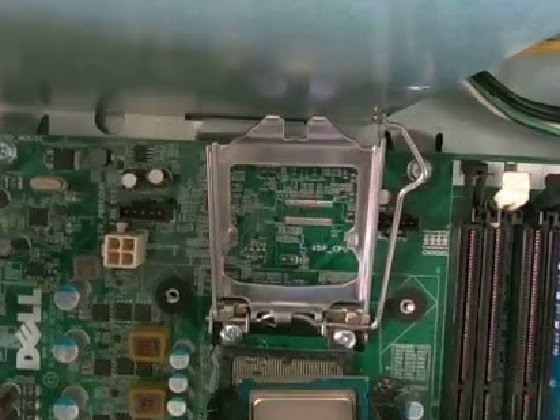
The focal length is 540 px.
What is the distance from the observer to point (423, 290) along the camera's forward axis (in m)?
0.17

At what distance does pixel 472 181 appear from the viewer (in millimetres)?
167

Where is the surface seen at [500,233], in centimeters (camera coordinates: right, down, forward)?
(6.8, 0.7, 16.7)

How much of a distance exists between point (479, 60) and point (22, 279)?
0.500 ft

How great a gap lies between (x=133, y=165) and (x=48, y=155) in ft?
0.09

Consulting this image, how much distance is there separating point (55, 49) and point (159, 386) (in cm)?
11.7

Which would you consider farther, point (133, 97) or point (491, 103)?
point (491, 103)

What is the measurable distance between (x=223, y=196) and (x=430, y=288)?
0.07 m

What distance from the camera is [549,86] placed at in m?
0.18

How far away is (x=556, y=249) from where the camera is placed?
0.540ft

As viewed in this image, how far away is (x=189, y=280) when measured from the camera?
172mm

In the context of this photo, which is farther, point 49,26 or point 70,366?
point 70,366

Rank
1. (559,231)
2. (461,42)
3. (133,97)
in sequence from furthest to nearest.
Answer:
(559,231) > (133,97) > (461,42)

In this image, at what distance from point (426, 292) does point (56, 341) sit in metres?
0.12

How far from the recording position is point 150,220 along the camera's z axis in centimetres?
16.9

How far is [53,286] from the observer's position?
0.563ft

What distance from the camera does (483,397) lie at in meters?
0.17

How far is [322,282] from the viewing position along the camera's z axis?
0.17m

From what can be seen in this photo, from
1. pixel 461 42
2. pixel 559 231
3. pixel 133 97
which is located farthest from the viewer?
pixel 559 231

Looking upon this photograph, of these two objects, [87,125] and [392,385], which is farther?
[87,125]

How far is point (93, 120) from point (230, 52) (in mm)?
113

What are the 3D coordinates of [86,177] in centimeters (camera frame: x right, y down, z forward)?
(-6.2, -1.0, 17.0)

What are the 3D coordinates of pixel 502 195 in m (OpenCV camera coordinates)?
(0.065, -0.004, 0.157)
